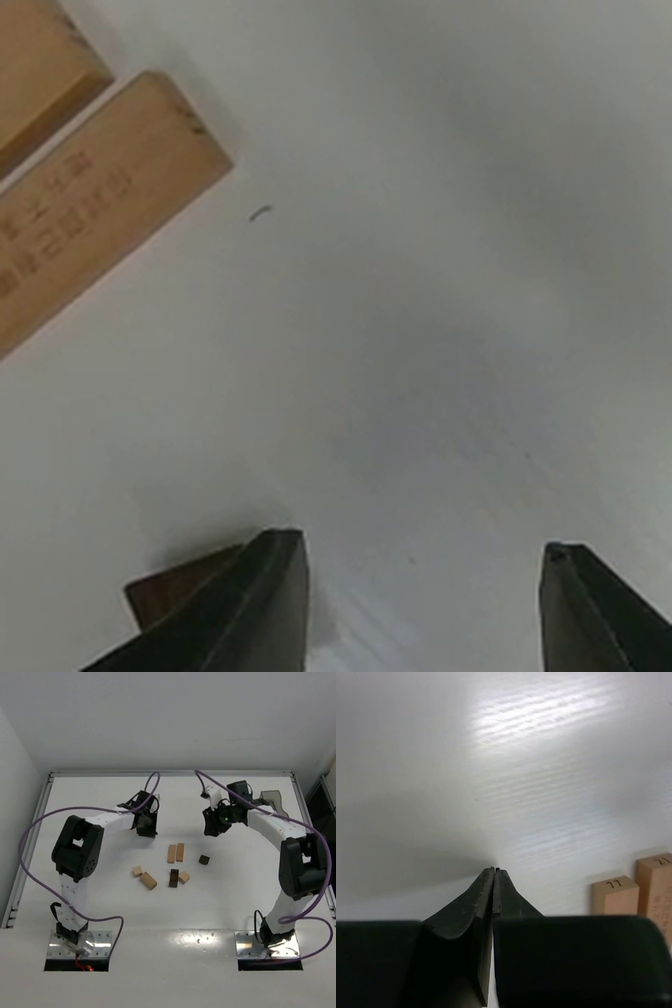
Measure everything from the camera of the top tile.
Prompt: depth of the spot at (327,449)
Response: Roughly 249mm.

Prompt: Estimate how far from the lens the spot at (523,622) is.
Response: Roughly 241mm.

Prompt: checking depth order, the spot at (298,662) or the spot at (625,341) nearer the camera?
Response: The spot at (298,662).

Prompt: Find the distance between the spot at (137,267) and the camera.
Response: Roughly 257mm.

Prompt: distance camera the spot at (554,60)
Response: Roughly 230mm.

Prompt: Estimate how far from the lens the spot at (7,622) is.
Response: Roughly 273mm.

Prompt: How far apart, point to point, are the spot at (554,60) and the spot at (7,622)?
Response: Roughly 182mm.

